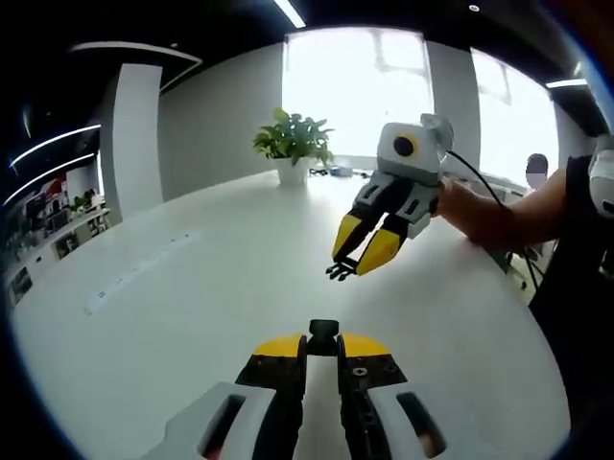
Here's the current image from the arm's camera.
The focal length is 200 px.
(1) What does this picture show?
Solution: Two grippers with yellow-tipped fingers are over a white table, one of them holding a small dark object, in a room with bright windows.
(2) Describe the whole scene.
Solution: A wide-angle view looks across a large white table, with a gripper in the foreground holding a small black object and another gripper on a person's arm at the right. A potted green plant stands at the far side of the table in front of bright windows. The room has a dark ceiling with strip lights, and shelves are visible at the left.
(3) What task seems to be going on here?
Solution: Someone seems to be handling small dark objects with two hand-held grippers.
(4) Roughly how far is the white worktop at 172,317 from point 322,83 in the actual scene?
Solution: 253.1 centimeters
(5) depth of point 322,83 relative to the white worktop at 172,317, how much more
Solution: 165.8 centimeters
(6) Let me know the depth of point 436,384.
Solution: 10.7 centimeters
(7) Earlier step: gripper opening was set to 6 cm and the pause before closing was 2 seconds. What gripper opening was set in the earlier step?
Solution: 6 cm
